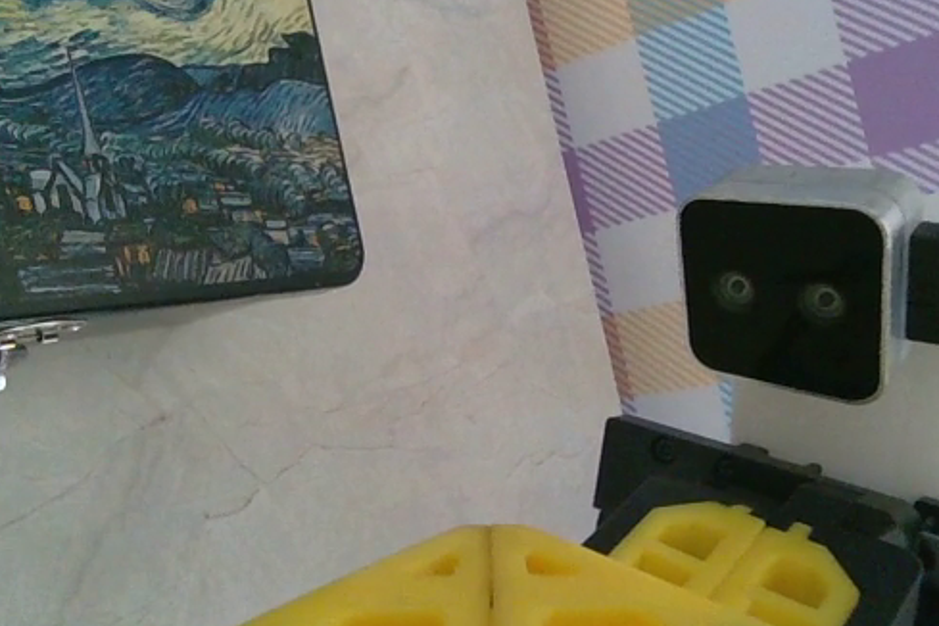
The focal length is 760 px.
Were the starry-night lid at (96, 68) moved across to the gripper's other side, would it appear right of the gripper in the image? yes
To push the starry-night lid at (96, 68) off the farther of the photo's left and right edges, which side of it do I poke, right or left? left
